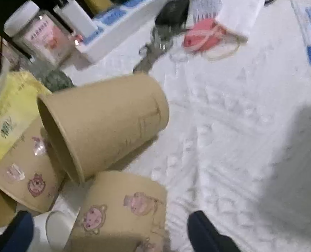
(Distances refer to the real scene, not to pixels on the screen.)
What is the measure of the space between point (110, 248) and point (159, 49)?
0.217 metres

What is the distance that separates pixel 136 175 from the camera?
4.88 inches

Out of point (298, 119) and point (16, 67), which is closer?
point (298, 119)

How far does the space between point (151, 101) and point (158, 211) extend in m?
0.076

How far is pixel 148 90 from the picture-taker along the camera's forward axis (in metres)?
0.160

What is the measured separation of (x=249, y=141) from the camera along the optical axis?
16.0 centimetres

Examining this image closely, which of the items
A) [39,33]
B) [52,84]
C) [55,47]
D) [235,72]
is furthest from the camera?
[55,47]

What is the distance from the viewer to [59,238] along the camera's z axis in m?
0.137

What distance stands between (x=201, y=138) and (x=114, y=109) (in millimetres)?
76

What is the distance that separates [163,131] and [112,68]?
0.122 m

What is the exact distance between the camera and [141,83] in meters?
0.161

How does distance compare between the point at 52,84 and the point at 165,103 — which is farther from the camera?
the point at 52,84

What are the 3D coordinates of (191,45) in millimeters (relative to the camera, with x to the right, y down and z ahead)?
(42, -87, 226)

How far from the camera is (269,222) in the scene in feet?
0.410

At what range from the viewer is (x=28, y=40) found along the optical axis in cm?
27.1

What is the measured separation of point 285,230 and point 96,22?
1.100 ft

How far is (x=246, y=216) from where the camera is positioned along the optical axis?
133mm

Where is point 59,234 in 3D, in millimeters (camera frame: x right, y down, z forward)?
(-70, 81, 139)

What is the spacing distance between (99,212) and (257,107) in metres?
0.146

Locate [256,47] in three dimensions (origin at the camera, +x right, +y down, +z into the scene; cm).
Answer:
(10.6, -8.1, 20.0)

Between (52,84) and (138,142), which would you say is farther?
(52,84)

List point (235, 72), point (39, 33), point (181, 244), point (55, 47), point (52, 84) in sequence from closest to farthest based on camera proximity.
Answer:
point (181, 244) → point (235, 72) → point (52, 84) → point (39, 33) → point (55, 47)

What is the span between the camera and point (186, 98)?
0.663 feet
